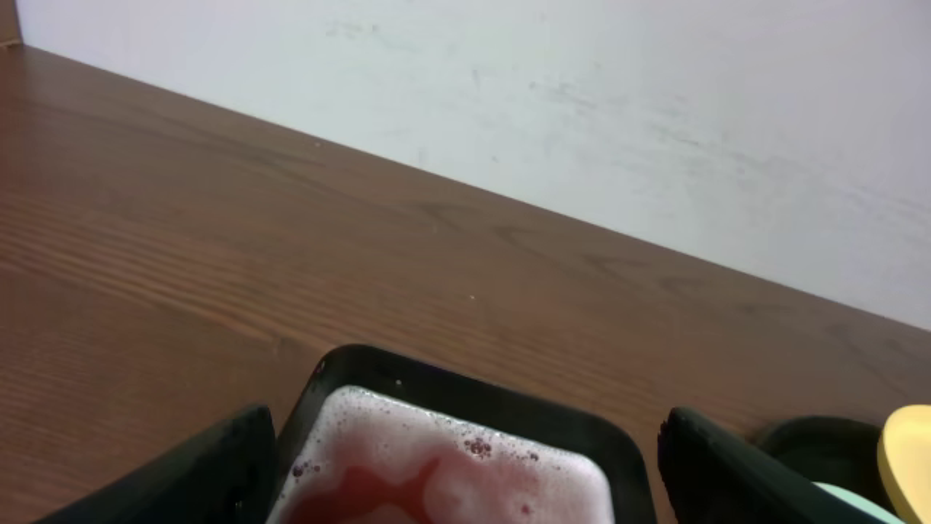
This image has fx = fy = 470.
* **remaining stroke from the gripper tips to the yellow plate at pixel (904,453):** 18.1 cm.
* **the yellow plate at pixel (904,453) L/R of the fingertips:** Right.
